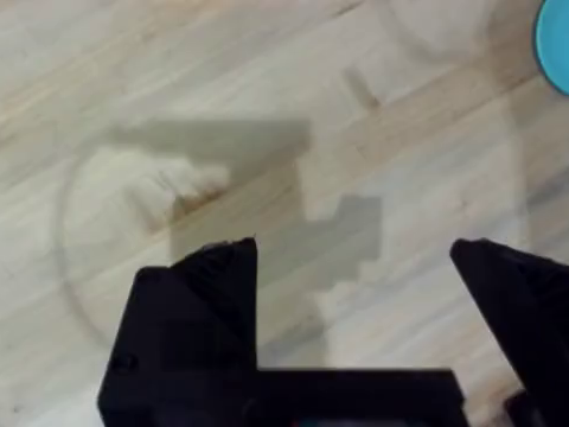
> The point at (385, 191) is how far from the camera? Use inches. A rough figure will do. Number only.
16
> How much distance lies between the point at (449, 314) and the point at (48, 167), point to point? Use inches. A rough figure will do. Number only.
16
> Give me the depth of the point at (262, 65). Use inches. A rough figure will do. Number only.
15
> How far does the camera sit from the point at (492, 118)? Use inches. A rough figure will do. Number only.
17
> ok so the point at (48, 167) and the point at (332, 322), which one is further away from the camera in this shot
point at (332, 322)
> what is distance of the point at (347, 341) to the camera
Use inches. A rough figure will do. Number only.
16
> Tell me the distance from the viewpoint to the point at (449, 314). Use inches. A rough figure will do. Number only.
17
